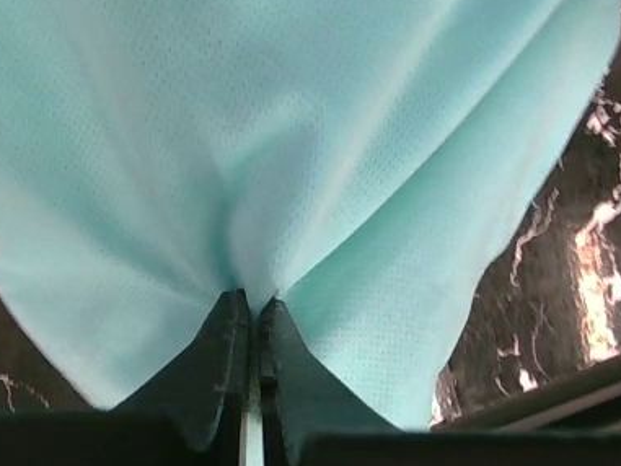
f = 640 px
For the surface at (295, 77) and the surface at (519, 77), which is farther from the camera?
surface at (519, 77)
Give me the direct distance from the surface at (387, 54) to the surface at (313, 424). Give it in cm. Number only.
11
For this image, determine the depth of the surface at (225, 31). Give it in cm. Number only.
16
